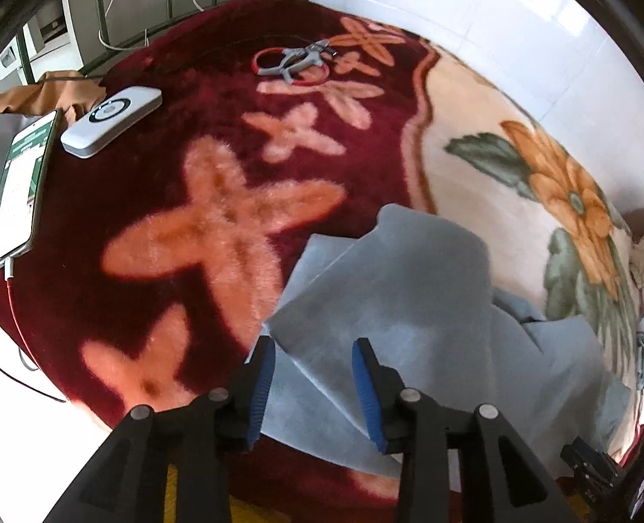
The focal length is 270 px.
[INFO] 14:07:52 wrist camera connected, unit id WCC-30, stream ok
Question: depth from camera for the flowered blanket near <219, 222>
In millimeters, please.
Answer: 169 mm.

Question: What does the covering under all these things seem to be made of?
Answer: It seems to be made of a soft, plush fabric.

Question: Between the point at <343, 501> and the point at <458, 175>, how far is it, in millimeters?
Answer: 320 mm.

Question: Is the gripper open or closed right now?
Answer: It is open.

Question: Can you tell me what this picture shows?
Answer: A black gripper with blue-lined fingertips is over a rumpled grey cloth on a flower-patterned blanket, with scissors, a small white device and a plugged-in phone nearby.

Question: Say how far the point at <291, 108> is from the flowered blanket near <219, 222>. In millimeters, please.
Answer: 160 mm.

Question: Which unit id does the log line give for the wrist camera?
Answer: The log gives the unit id as WCC-30.

